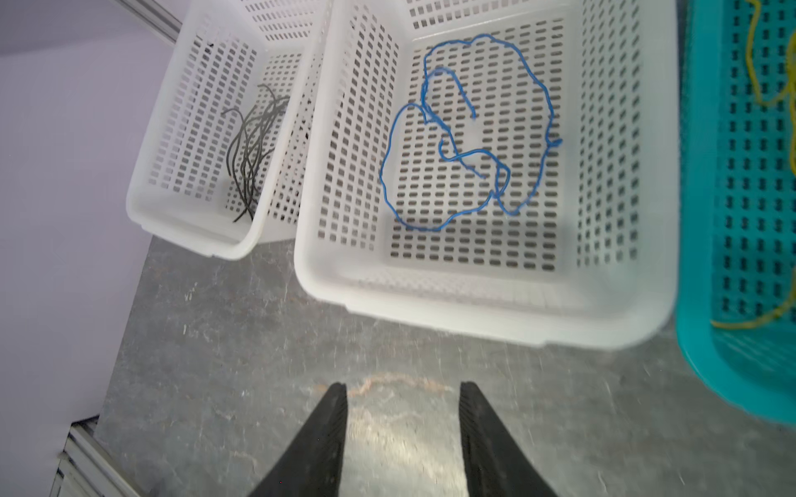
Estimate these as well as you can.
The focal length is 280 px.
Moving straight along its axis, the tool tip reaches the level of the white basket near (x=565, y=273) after 150mm.
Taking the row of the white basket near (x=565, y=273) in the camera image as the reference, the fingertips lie below it.
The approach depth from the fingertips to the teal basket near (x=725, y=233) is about 134mm.
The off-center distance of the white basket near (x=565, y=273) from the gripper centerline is 150mm right.
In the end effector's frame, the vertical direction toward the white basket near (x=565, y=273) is down.
